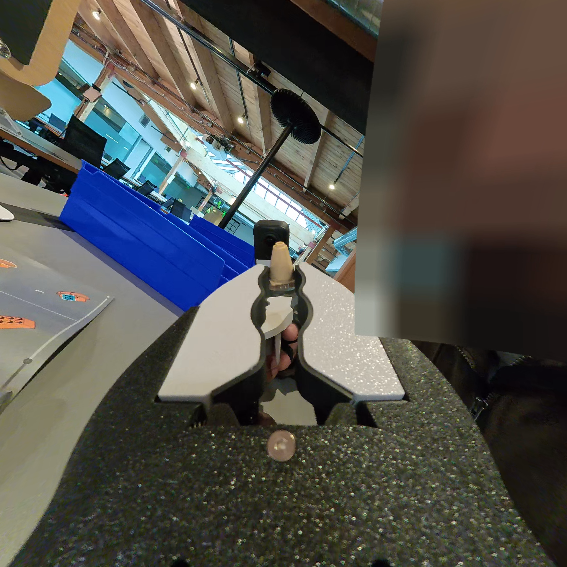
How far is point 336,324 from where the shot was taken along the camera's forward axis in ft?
0.28

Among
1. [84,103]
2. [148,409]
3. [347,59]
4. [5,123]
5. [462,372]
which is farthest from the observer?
[84,103]

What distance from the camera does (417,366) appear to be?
0.07 m

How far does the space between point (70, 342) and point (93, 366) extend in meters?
0.03

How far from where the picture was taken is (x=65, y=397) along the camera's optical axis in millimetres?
142

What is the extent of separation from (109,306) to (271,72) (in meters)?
4.41

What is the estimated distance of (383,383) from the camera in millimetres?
66

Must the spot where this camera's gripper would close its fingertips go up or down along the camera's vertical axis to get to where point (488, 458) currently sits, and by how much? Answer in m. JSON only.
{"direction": "down", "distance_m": 0.047}

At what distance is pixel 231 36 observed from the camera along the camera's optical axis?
2161 millimetres

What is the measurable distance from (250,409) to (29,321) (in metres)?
0.18

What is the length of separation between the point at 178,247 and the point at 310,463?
364 millimetres

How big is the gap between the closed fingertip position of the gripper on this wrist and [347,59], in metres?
2.70

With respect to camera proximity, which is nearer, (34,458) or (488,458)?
(488,458)

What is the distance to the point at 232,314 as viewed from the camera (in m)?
0.09

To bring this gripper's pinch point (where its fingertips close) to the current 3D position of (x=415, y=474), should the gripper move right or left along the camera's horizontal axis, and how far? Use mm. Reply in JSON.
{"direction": "right", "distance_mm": 26}

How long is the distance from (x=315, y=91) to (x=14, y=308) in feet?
8.52

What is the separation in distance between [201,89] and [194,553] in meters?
6.56

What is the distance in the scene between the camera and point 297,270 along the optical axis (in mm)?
119

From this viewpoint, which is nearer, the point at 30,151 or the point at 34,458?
the point at 34,458

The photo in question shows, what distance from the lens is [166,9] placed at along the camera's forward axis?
135.55 inches

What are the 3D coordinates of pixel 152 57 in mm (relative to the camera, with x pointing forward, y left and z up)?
(4913, 2699, 4669)

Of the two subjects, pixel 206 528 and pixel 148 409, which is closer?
pixel 206 528

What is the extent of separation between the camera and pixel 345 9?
1.61 meters

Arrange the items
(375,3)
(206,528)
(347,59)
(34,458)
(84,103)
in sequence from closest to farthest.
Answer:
(206,528), (34,458), (375,3), (347,59), (84,103)

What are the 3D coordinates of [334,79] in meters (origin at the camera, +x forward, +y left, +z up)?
(2.034, -0.433, 1.743)

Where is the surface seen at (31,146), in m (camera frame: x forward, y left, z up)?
(1.341, 1.423, 0.770)

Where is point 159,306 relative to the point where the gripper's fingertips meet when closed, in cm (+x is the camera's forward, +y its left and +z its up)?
(18.9, 17.3, -4.2)
